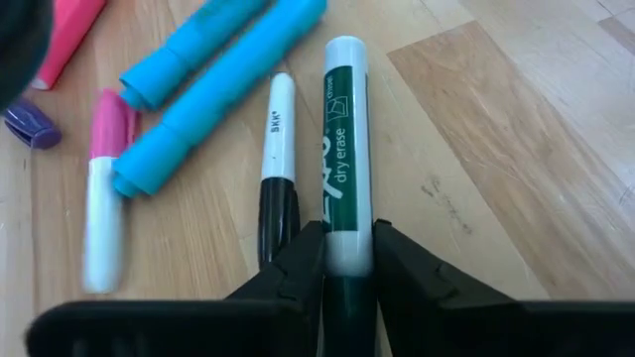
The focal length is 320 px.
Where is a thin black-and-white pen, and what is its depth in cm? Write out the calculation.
Location: (280, 163)
Edge pixels: (262, 170), (294, 170)
Apparent size = 294 - 262 = 32 px
Physical size ≈ 1.1 cm
Depth = focal length · physical size / apparent size = 320 · 1.1 / 32 = 11.0 cm
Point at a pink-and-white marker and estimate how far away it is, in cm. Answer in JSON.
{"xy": [104, 193], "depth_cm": 12.2}
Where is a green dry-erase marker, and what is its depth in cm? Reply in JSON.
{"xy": [345, 149], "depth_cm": 10.7}
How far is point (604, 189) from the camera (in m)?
0.112
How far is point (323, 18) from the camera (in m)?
0.160
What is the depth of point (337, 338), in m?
0.086
